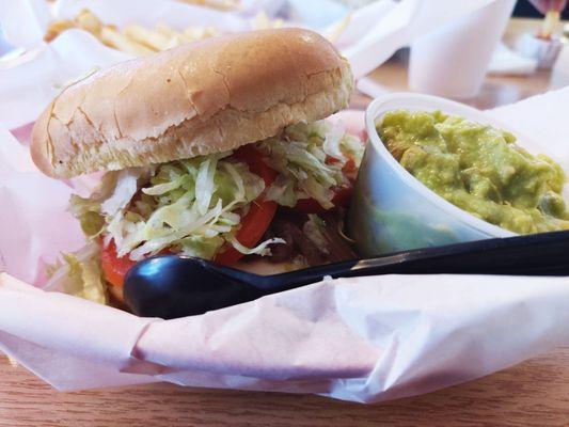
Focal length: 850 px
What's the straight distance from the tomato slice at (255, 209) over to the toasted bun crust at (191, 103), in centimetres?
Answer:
It comes to 5.1 cm.
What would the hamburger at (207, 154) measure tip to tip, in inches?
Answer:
I make the hamburger at (207, 154) about 4.2 in.
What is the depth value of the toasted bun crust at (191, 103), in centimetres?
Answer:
Roughly 26.4 cm.
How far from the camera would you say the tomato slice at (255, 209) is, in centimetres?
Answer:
Around 29.8 cm.
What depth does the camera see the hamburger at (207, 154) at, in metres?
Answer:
Close to 0.274 m.
